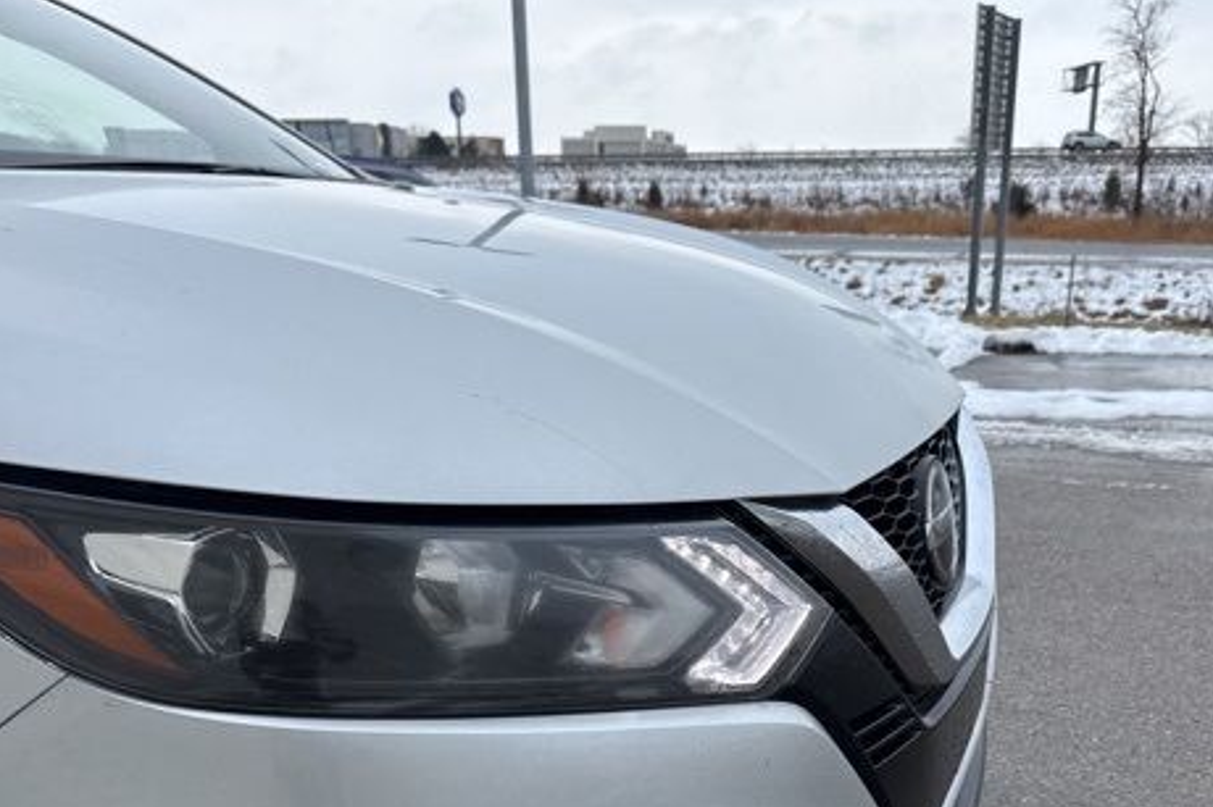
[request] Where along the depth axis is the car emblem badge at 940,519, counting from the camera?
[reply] That's 1.425 m.
